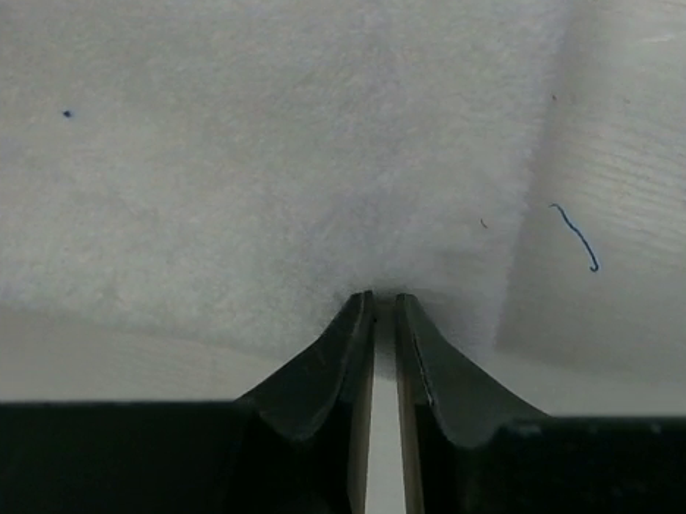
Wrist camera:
nearest pick (the point at (53, 57), the point at (27, 476)): the point at (27, 476)
camera depth of the point at (87, 78): 14.7 centimeters
the point at (582, 255) observed depth: 15.7 centimeters
range the point at (181, 166) to the point at (252, 125): 2.3 centimeters
